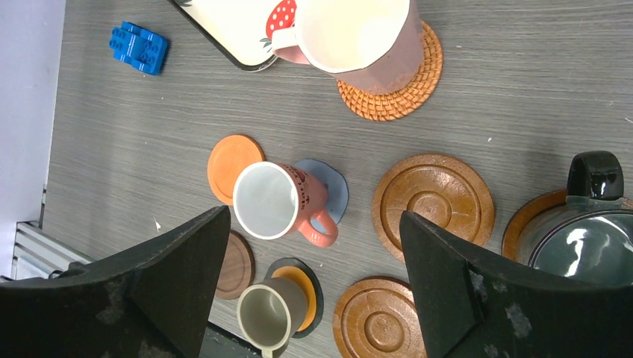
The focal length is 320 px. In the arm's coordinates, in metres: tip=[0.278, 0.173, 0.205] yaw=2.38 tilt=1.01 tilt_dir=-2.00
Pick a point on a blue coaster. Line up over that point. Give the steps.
Blue coaster: pixel (337, 194)
Spot straight below the gripper: (402, 205)
Error right in the image ≈ -0.069 m
Error up in the image ≈ 0.010 m
Image right, in the arm's axes = (cos(yaw), sin(yaw)) = (cos(2.38), sin(2.38)) = (-0.724, 0.690)
Image up, in the arm's axes = (-sin(yaw), cos(yaw)) = (-0.690, -0.724)
Move = error right × image right + error up × image up = -0.069 × (-0.724, 0.690) + 0.010 × (-0.690, -0.724) = (0.043, -0.055) m
Target = tip + move = (0.278, 0.173) + (0.043, -0.055) = (0.321, 0.118) m
Distance to move = √(0.043² + (-0.055)²) = 0.070 m
Lined up already (within 0.02 m)? 0.070 ≥ 0.02, so no
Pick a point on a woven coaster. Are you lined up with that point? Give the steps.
Woven coaster: pixel (376, 107)
Spot straight below the gripper: (402, 205)
Error right in the image ≈ -0.023 m
Error up in the image ≈ 0.098 m
Image right, in the arm's axes = (cos(yaw), sin(yaw)) = (cos(2.38), sin(2.38)) = (-0.724, 0.690)
Image up, in the arm's axes = (-sin(yaw), cos(yaw)) = (-0.690, -0.724)
Move = error right × image right + error up × image up = -0.023 × (-0.724, 0.690) + 0.098 × (-0.690, -0.724) = (-0.051, -0.087) m
Target = tip + move = (0.278, 0.173) + (-0.051, -0.087) = (0.227, 0.086) m
Distance to move = √((-0.051)² + (-0.087)²) = 0.101 m
Lined up (within 0.02 m)? 0.101 ≥ 0.02, so no
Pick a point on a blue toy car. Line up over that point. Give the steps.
Blue toy car: pixel (139, 46)
Spot straight below the gripper: (402, 205)
Error right in the image ≈ -0.357 m
Error up in the image ≈ 0.218 m
Image right, in the arm's axes = (cos(yaw), sin(yaw)) = (cos(2.38), sin(2.38)) = (-0.724, 0.690)
Image up, in the arm's axes = (-sin(yaw), cos(yaw)) = (-0.690, -0.724)
Move = error right × image right + error up × image up = -0.357 × (-0.724, 0.690) + 0.218 × (-0.690, -0.724) = (0.108, -0.404) m
Target = tip + move = (0.278, 0.173) + (0.108, -0.404) = (0.386, -0.231) m
Distance to move = √(0.108² + (-0.404)²) = 0.418 m
Lined up already (within 0.02 m)? 0.418 ≥ 0.02, so no
